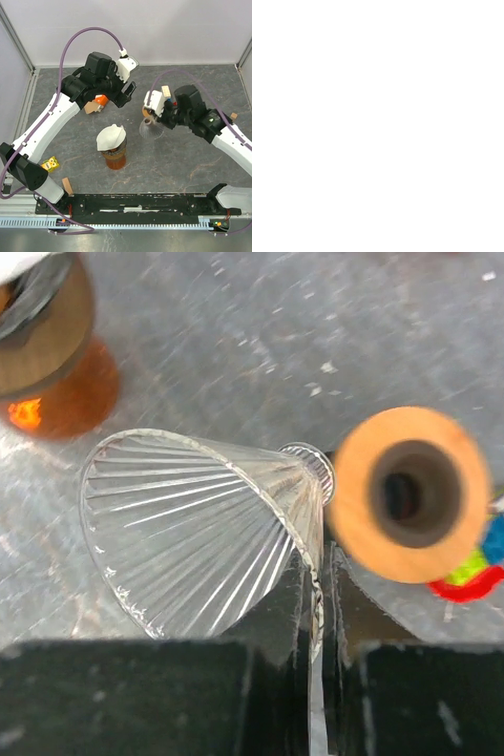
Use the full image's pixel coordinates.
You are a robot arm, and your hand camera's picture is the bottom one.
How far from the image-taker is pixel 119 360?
367 millimetres

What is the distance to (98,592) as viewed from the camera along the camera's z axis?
358 mm

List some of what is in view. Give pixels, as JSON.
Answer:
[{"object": "wooden ring stand", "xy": [412, 493]}]

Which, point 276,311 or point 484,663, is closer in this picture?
point 484,663

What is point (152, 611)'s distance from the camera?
18.3 cm

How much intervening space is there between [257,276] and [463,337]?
203mm

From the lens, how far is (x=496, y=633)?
407 millimetres

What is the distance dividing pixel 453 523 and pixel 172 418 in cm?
23.0

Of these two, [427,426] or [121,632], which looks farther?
[121,632]

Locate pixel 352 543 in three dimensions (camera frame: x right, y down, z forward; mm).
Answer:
(54, 21, 238)

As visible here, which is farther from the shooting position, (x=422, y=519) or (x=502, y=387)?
(x=502, y=387)

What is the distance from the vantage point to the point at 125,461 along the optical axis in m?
0.147

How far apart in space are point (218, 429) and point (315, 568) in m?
0.272

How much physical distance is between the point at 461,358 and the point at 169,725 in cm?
46.2

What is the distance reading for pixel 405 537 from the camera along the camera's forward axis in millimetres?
242

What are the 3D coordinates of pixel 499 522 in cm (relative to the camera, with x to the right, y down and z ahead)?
(20.4, 1.5, 34.9)

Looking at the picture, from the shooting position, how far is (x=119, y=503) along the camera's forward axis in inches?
6.72

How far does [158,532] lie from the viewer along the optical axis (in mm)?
183
